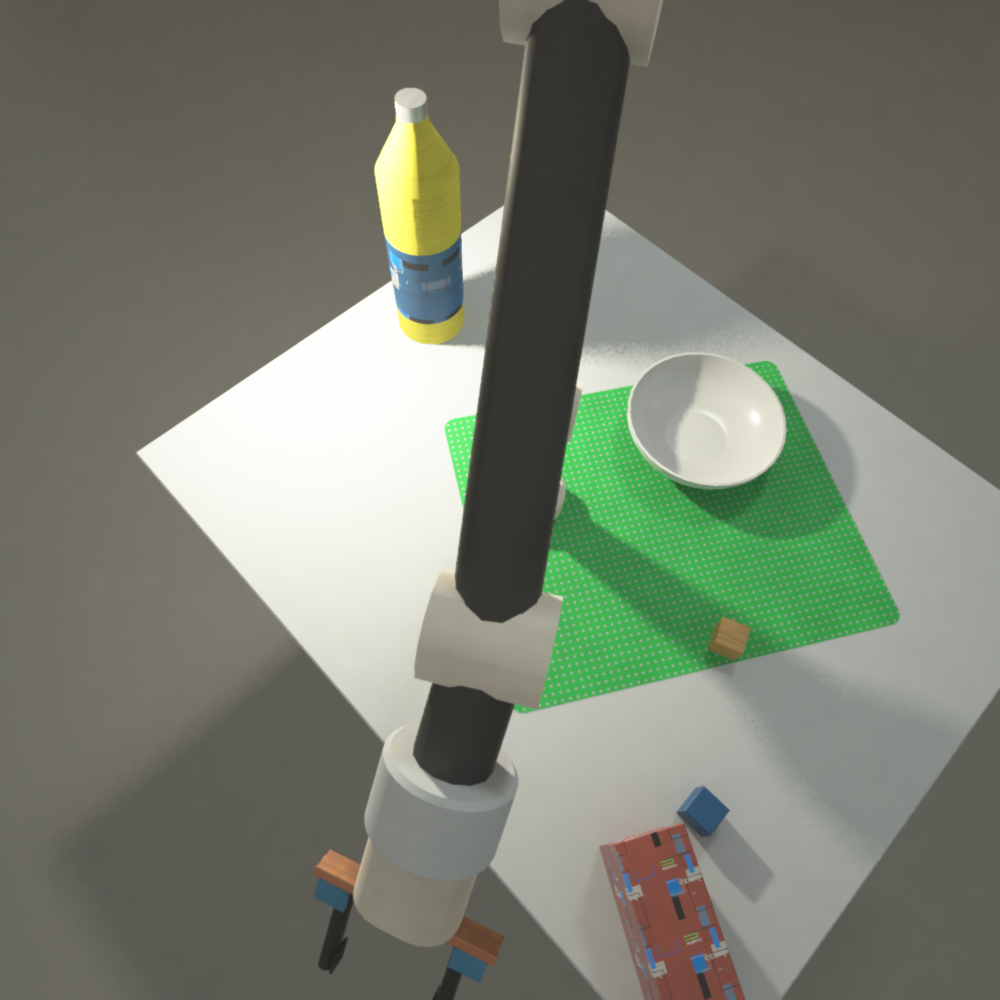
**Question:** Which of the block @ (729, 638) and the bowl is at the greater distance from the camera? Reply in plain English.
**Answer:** That's the bowl.

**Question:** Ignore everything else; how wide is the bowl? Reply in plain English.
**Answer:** About 183 millimetres.

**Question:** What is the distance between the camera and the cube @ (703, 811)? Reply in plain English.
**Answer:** Depth: 666 millimetres.

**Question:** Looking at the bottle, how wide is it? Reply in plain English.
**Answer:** 84 millimetres or so.

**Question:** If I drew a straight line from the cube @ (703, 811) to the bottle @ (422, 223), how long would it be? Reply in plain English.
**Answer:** About 649 millimetres, straight-line.

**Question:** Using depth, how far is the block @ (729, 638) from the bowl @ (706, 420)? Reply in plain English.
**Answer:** It comes to 285 millimetres.

